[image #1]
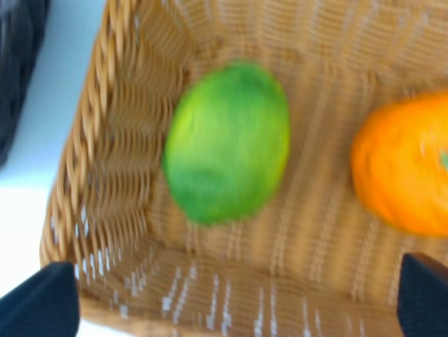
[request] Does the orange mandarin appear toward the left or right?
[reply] Right
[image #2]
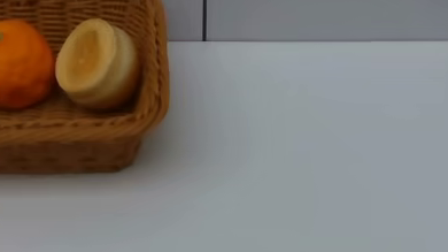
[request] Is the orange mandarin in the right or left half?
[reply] Left
